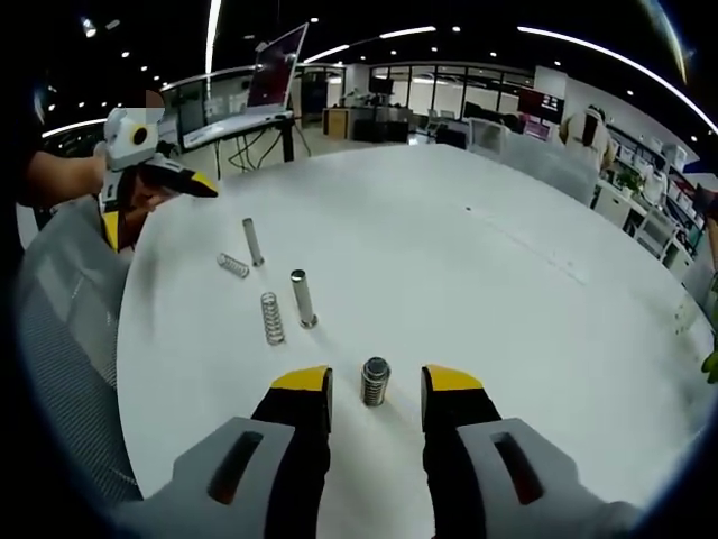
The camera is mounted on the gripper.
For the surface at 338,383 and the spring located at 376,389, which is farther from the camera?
surface at 338,383
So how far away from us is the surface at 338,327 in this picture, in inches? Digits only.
8.2
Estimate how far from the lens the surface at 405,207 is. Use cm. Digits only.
40.9
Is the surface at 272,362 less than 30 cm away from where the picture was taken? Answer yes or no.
yes
